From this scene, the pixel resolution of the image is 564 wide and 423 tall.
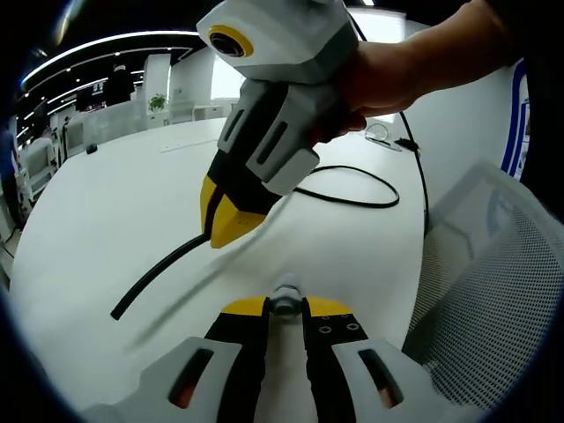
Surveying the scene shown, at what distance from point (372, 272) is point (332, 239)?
0.06m

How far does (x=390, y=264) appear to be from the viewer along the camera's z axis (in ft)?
0.58

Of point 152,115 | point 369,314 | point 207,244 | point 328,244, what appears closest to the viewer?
point 369,314

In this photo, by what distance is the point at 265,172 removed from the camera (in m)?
0.10

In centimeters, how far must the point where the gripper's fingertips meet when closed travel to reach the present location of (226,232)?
6.3

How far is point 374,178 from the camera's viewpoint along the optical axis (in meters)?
0.41

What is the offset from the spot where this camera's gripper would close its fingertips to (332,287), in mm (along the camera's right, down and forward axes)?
(38, 6, 34)

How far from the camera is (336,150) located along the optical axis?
23.66 inches

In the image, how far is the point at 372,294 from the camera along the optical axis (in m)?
0.14

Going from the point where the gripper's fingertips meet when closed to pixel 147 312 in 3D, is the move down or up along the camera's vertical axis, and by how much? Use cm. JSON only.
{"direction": "down", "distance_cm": 1.8}

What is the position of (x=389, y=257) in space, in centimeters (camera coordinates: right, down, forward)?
(12.0, 5.1, 18.6)

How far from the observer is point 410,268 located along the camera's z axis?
17.4 centimetres

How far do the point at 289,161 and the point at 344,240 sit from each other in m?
0.14

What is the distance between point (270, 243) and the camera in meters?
0.19

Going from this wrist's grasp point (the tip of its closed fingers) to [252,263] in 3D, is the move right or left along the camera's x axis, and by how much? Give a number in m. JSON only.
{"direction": "left", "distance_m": 0.033}

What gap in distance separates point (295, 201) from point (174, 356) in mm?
241

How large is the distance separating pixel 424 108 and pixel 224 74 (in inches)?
173.12

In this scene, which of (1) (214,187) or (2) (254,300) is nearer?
(2) (254,300)

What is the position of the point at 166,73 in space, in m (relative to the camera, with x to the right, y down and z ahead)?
(-3.693, -4.385, 3.693)

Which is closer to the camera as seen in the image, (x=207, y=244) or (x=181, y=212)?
(x=207, y=244)

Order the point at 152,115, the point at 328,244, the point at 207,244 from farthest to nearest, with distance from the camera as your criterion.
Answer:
the point at 152,115
the point at 328,244
the point at 207,244

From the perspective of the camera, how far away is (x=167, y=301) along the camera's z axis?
11.4cm

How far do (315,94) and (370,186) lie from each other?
12.86 inches

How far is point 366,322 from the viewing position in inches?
4.75

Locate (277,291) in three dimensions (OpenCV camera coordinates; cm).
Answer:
(-0.5, 5.5, 12.3)

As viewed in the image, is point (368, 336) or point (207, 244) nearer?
point (368, 336)

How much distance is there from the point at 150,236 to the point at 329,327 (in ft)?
0.64
